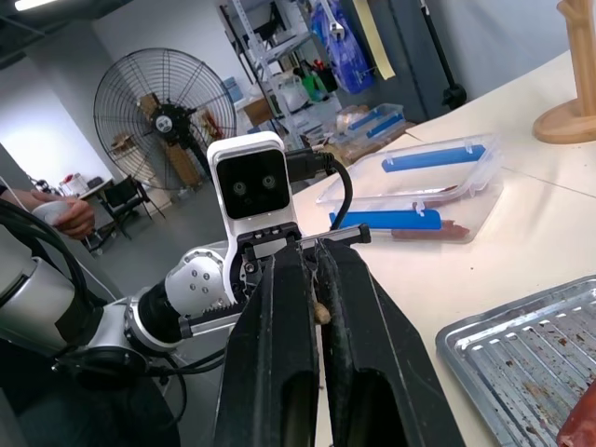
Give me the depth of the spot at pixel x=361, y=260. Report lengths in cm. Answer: 8.0cm
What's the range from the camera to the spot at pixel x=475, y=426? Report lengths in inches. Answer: 8.9in
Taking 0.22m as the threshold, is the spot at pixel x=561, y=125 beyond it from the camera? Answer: yes
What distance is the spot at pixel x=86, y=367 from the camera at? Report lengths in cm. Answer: 30.3cm
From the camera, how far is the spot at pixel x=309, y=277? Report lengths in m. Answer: 0.076m
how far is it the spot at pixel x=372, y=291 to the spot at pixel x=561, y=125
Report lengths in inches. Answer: 21.8in
